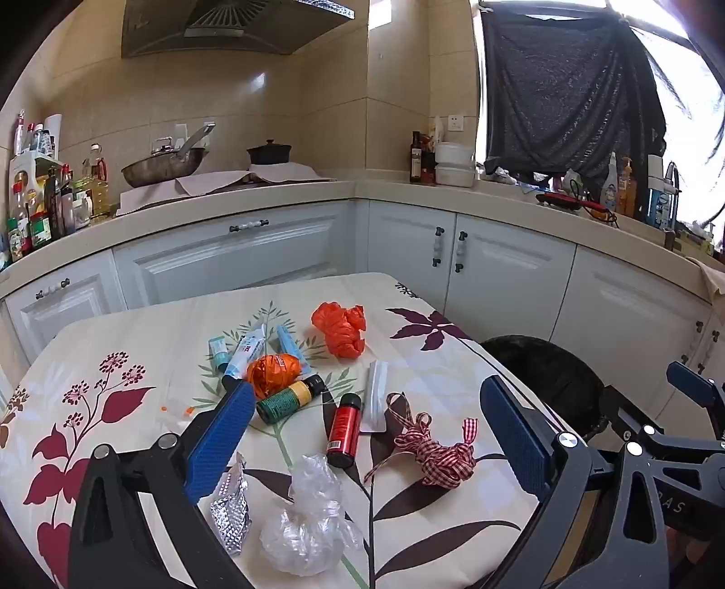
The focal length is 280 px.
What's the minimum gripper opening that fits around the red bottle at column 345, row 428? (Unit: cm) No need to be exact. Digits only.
2
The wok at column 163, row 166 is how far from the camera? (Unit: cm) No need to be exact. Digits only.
60
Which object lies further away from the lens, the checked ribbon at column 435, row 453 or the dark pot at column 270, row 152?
dark pot
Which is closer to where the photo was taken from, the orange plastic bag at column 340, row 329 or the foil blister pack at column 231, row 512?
foil blister pack
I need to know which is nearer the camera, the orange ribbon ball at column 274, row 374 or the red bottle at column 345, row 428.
red bottle
